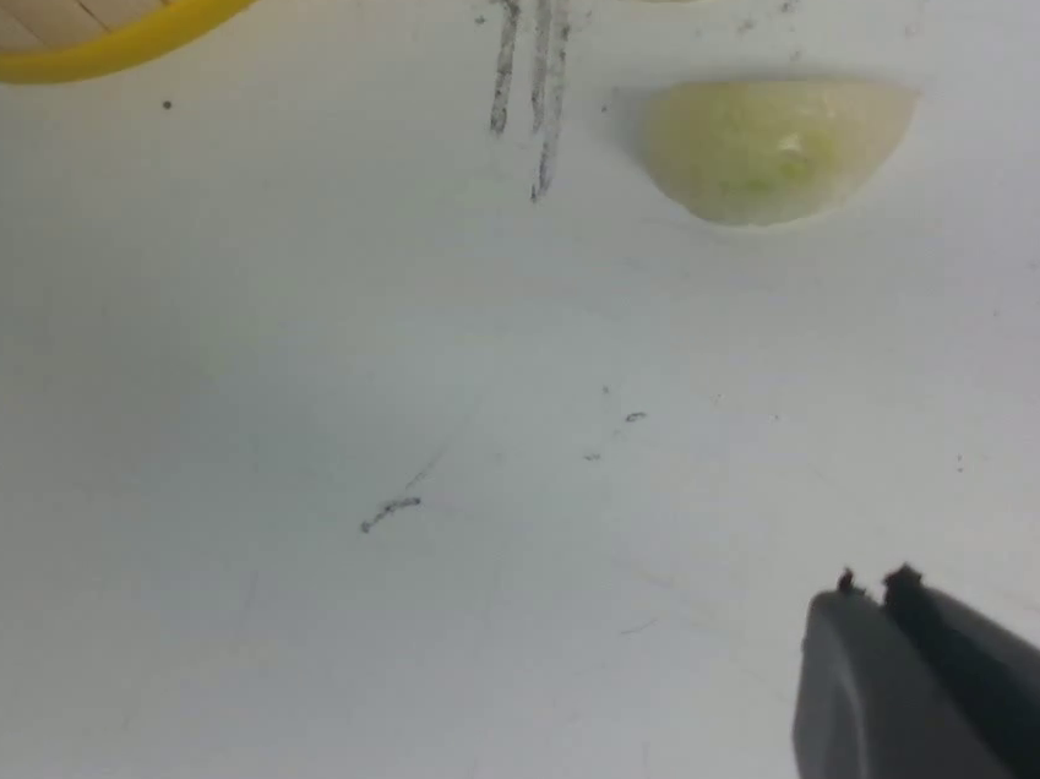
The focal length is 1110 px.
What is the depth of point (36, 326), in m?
0.30
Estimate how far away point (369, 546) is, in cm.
25.6
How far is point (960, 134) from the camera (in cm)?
23.1
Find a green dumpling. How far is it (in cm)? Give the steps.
Location: (778, 146)
Edges: (639, 156), (897, 146)
Span in the image = sqrt((897 - 639)**2 + (156 - 146)**2) = 258 px
True span ~ 5.3 cm
Depth = focal length * true span / span in the image = 1110 * 5.3 / 258 = 22.8 cm
